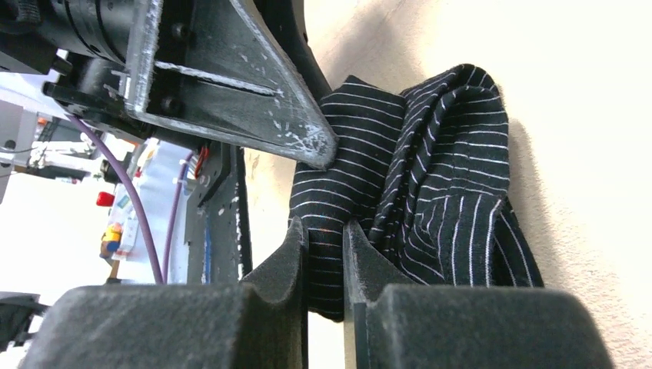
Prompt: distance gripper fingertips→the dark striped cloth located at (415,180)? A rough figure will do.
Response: 4 centimetres

